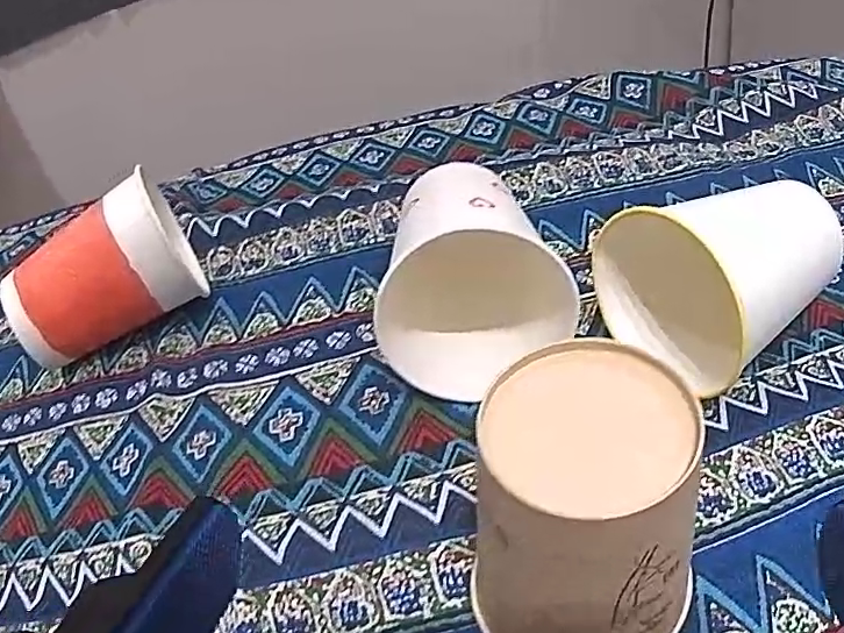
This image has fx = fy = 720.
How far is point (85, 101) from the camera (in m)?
0.94
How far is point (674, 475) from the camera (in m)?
0.15
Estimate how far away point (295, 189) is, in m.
0.41
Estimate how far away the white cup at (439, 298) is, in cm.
26.6
